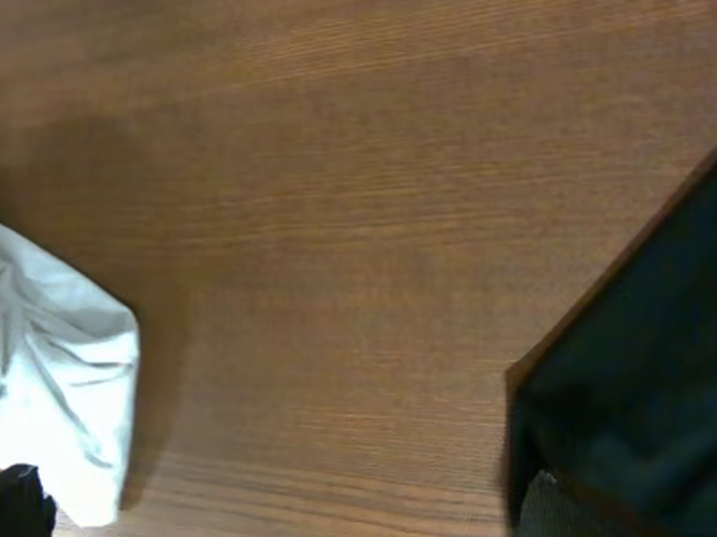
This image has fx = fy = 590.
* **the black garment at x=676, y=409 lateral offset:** right: 192 mm
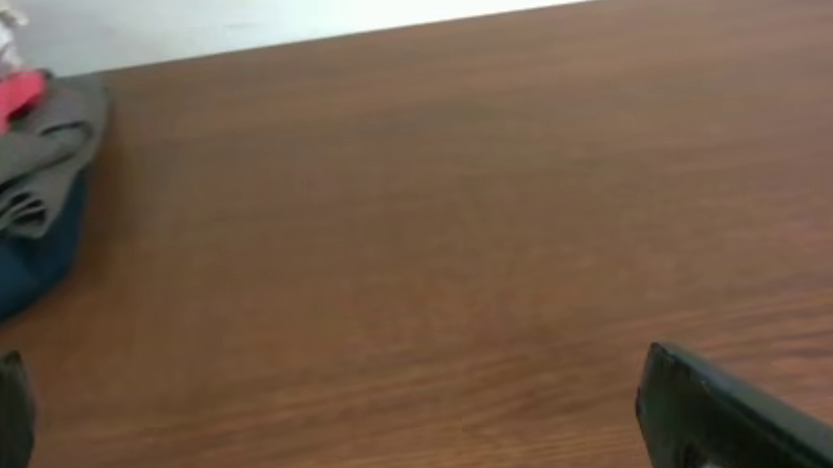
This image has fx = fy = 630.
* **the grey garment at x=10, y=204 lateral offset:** left: 170 mm
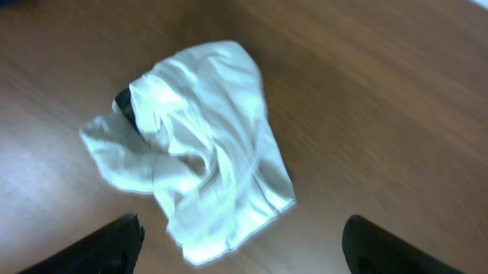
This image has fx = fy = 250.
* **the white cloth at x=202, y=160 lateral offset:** left: 34 mm
